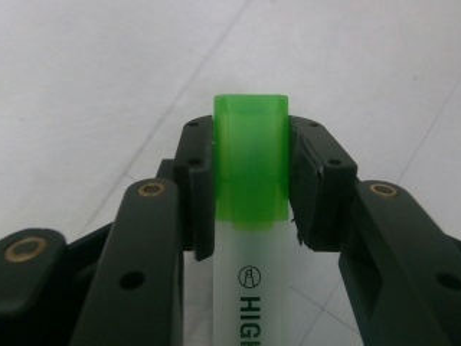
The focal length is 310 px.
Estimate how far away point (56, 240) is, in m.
0.064
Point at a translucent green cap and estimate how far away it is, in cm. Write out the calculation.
Position in the image: (251, 116)
Opposite edges: (251, 95), (251, 229)
Span in pixels = 229 − 95 = 134 px
True span ≈ 4.4 cm
Depth = focal length × true span / span in pixels = 310 × 4.4 / 134 = 10.2 cm
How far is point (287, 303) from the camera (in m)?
0.113
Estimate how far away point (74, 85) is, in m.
0.130
